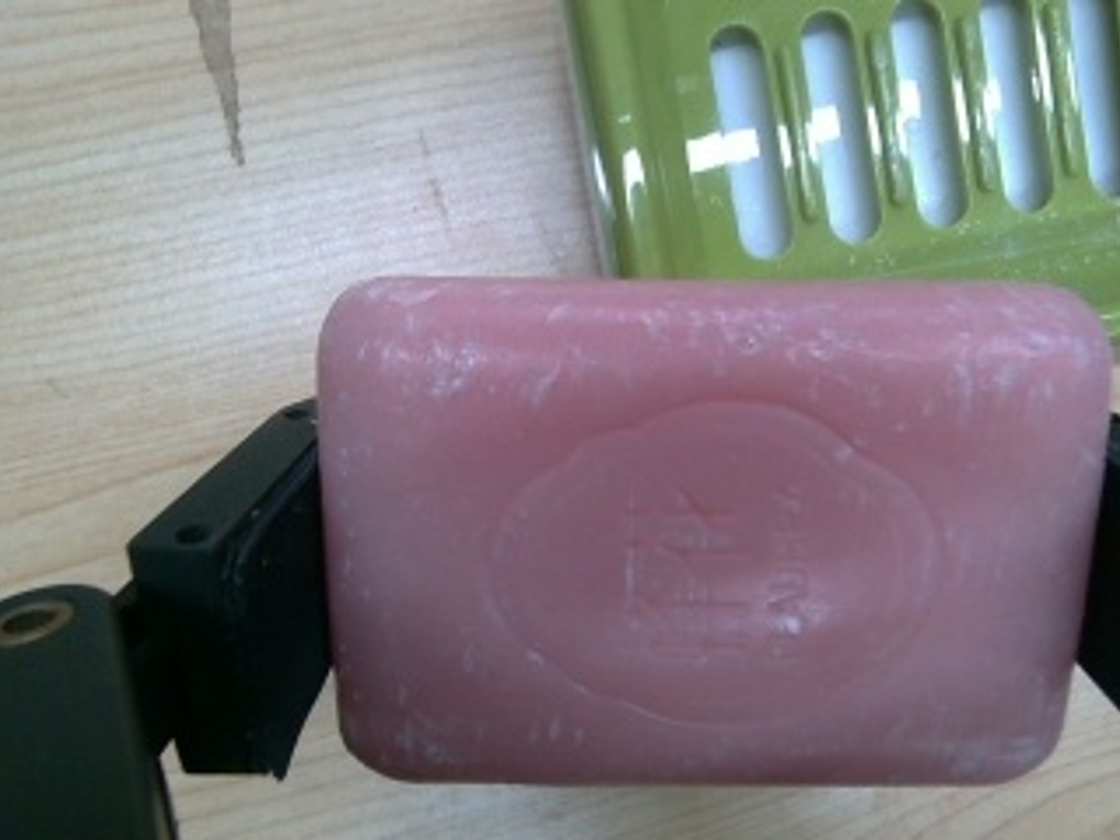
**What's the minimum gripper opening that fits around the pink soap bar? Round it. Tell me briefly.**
2 inches wide.

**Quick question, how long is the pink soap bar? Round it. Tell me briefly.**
About 3 inches, I think.

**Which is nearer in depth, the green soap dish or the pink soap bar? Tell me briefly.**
It's the pink soap bar.

